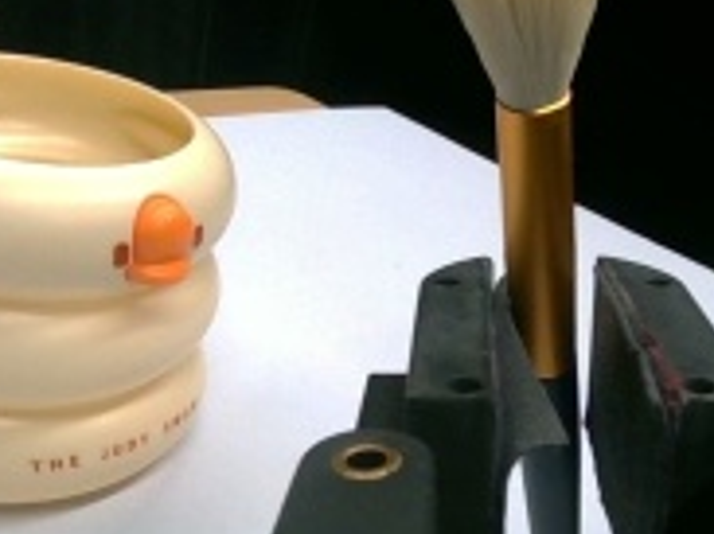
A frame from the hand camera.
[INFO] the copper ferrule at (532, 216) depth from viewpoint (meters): 0.095
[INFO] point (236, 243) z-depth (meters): 0.398
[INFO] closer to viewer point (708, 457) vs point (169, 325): point (708, 457)
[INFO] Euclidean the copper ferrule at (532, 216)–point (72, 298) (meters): 0.142
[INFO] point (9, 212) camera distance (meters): 0.192
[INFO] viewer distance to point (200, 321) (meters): 0.243
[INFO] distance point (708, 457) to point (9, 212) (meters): 0.162
